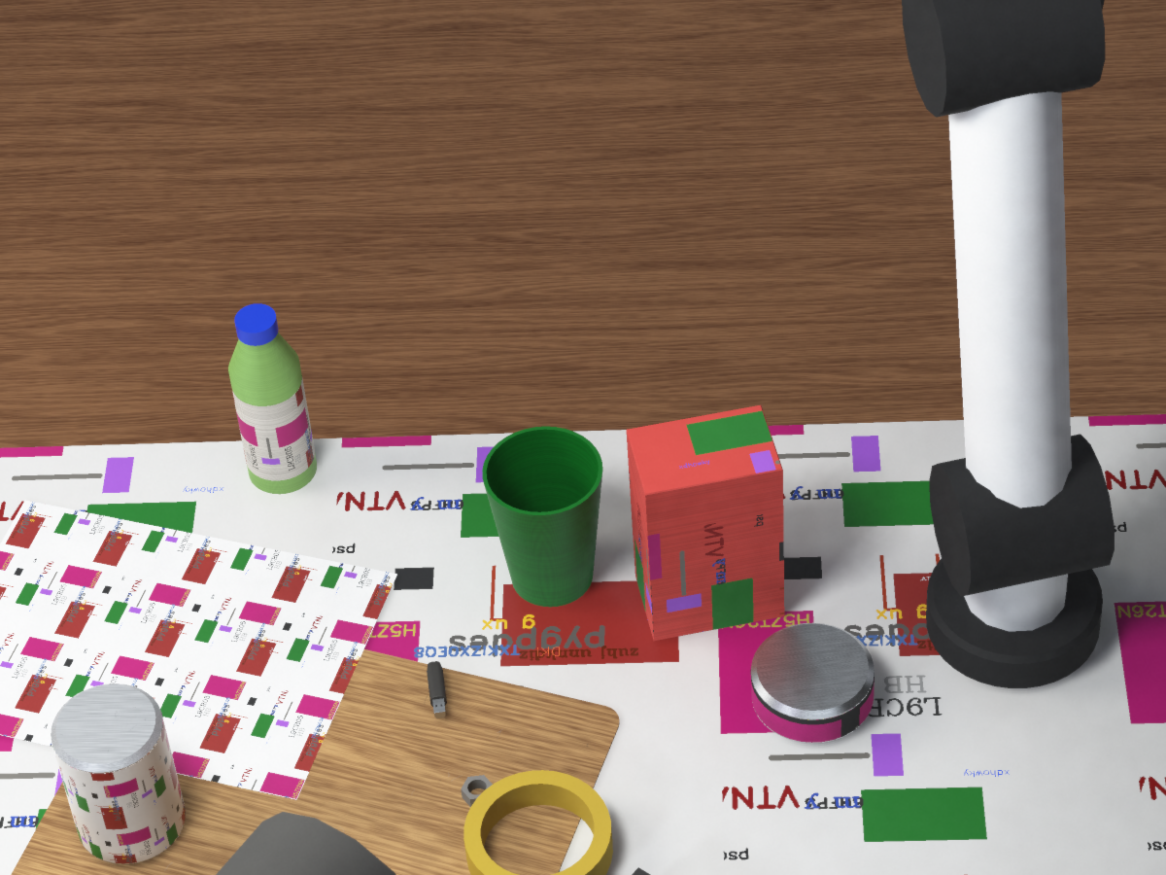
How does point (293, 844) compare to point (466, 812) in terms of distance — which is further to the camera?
point (466, 812)

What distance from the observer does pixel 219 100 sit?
3.611 m

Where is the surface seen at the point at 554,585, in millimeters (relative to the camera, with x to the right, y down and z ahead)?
(-20, 106, 2213)

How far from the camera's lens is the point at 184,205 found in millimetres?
3489

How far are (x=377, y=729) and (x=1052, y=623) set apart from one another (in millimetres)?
475

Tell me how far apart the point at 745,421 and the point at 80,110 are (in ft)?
5.494

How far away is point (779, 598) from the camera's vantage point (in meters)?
2.200

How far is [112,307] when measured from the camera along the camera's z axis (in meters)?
3.381

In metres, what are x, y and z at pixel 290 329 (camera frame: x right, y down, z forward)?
(-0.316, -0.117, 3.344)

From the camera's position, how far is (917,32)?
1.923 m

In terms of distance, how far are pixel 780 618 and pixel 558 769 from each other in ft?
0.670

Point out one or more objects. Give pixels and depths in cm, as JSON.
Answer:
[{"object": "box", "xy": [707, 521], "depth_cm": 212.6}, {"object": "cup", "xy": [546, 510], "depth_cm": 224.8}]

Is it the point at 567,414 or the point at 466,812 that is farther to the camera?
the point at 567,414

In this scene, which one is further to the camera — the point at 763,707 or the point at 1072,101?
the point at 1072,101

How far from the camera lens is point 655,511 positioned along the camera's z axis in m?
2.108

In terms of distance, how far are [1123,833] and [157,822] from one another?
645 millimetres

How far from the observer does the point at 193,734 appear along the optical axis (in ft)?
7.116

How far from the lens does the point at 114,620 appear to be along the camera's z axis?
224.5cm
